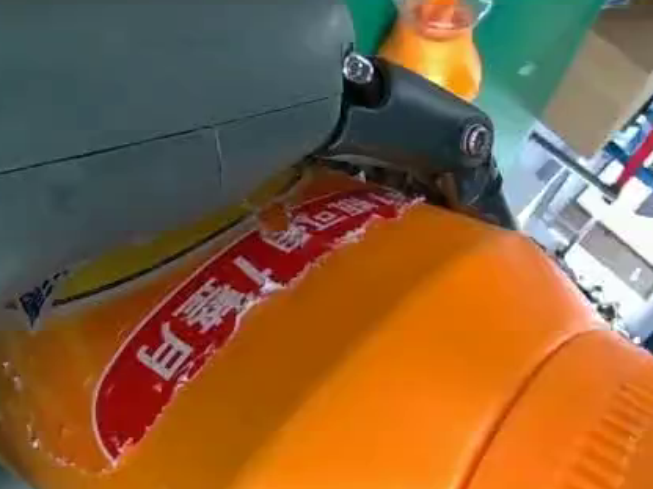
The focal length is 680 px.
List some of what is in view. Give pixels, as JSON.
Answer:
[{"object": "bottle", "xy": [377, 438]}]

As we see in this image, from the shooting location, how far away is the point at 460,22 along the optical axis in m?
0.429

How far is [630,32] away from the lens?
0.893m

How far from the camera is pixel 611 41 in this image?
2.904 ft

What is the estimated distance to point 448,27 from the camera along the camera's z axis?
42.9 centimetres
